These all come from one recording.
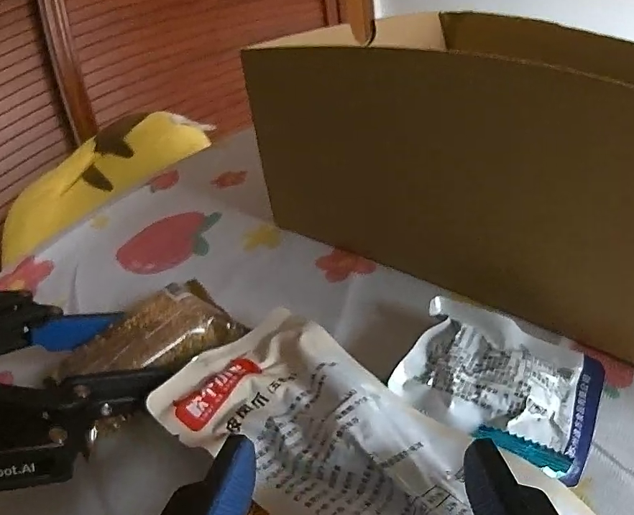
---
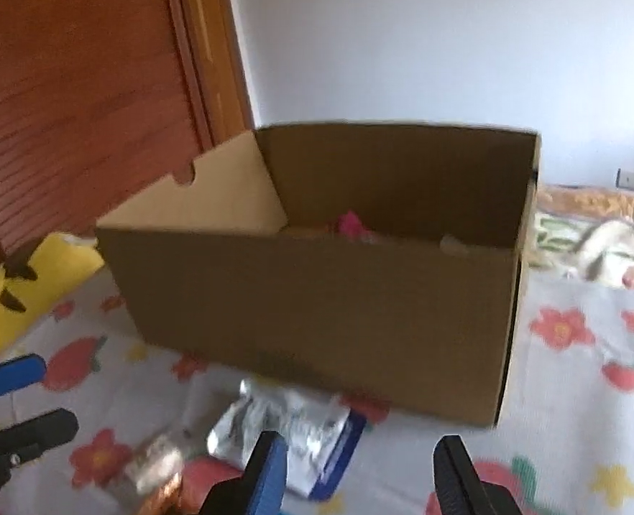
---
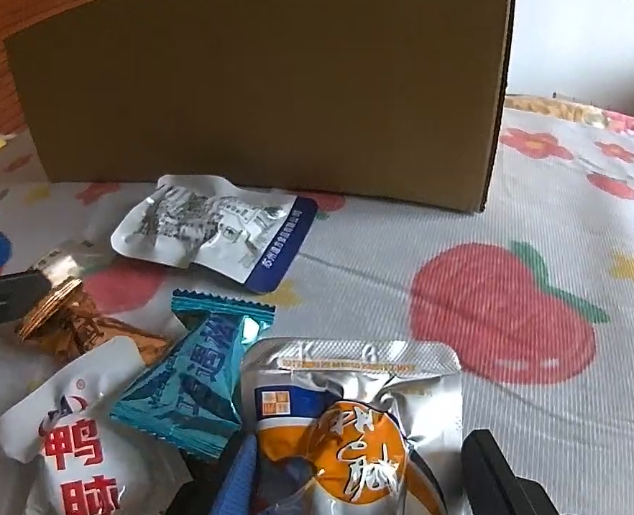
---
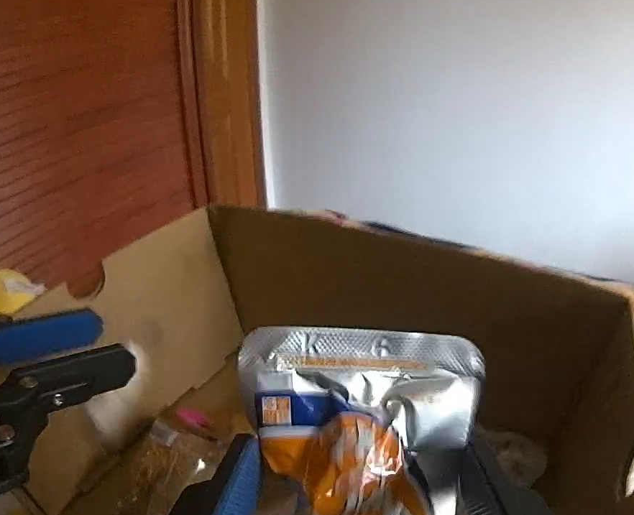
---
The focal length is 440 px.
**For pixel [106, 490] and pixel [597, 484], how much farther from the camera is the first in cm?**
9.9 cm.

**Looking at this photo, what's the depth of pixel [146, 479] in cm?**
20.7 cm.

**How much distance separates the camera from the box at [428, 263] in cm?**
25.5 cm.

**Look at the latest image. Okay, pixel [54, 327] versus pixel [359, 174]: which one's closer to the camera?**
Pixel [54, 327].

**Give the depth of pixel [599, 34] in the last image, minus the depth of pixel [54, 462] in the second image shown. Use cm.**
95.5 cm.

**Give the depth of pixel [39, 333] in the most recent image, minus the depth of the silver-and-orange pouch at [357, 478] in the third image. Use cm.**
6.9 cm.

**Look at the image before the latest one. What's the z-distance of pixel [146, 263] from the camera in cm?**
19.7 cm.

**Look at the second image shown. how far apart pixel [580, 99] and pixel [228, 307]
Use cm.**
181.3 cm.

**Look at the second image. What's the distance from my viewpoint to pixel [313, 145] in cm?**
45.7 cm.

